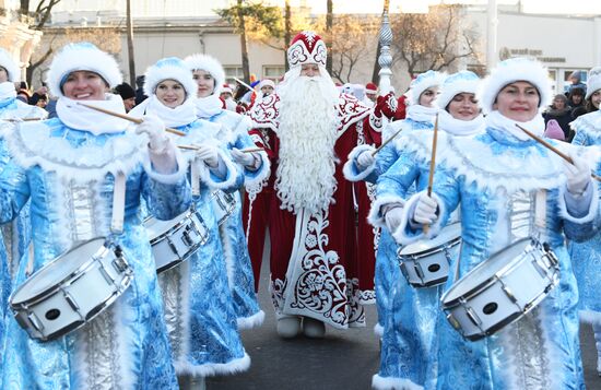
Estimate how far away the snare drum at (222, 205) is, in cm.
699.2
